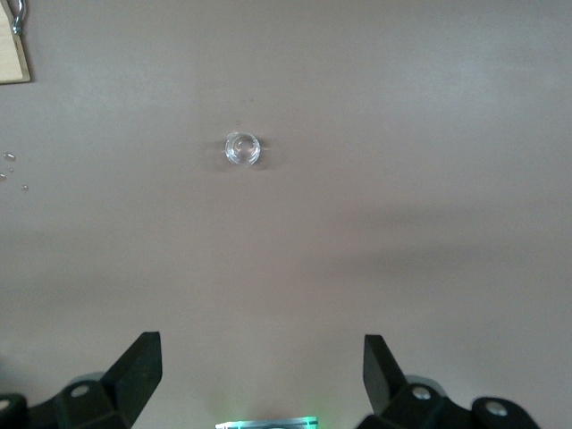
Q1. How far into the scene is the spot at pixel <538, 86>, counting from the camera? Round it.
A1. ~55 cm

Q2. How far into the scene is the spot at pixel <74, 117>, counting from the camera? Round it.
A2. ~52 cm

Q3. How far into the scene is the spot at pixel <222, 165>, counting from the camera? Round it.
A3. ~55 cm

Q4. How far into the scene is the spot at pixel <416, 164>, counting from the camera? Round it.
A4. ~57 cm

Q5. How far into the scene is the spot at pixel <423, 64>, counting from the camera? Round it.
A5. ~53 cm

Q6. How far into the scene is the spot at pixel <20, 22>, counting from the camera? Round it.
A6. ~48 cm

